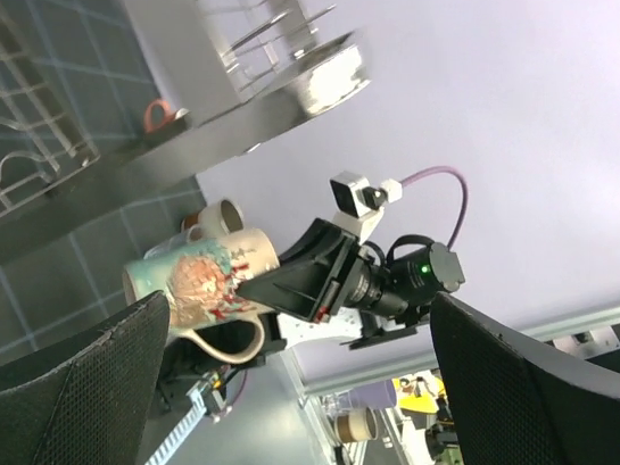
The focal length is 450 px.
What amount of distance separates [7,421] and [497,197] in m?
0.846

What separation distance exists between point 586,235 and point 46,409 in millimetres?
894

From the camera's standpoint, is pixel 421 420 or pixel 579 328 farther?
pixel 421 420

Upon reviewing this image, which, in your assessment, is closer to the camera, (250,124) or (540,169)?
(250,124)

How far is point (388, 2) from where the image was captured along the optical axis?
2.569 ft

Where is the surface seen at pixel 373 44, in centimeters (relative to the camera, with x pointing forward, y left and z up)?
(80.4, -11.4, 33.6)

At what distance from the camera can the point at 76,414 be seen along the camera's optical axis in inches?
3.14

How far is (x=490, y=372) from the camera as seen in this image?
0.093 metres

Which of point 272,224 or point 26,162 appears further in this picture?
point 272,224

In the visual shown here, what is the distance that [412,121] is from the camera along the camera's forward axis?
81.6 cm

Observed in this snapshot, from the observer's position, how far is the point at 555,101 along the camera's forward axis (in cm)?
75.3

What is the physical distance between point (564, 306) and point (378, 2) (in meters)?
0.647

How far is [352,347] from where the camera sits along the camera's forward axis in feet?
2.604

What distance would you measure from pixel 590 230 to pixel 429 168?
0.302 metres

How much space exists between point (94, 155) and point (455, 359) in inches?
20.23

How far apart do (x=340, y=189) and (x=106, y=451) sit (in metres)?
0.397

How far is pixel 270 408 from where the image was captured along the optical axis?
2.709ft

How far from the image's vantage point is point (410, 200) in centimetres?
84.9

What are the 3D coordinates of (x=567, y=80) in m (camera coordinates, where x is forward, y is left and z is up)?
(0.742, -0.428, 0.254)

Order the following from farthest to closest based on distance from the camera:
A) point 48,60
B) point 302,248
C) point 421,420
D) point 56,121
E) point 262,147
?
point 421,420, point 262,147, point 48,60, point 56,121, point 302,248

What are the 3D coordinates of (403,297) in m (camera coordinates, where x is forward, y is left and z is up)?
(0.506, -0.106, -0.074)

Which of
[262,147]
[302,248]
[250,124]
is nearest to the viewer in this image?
[250,124]

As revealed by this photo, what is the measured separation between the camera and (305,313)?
45.5 cm
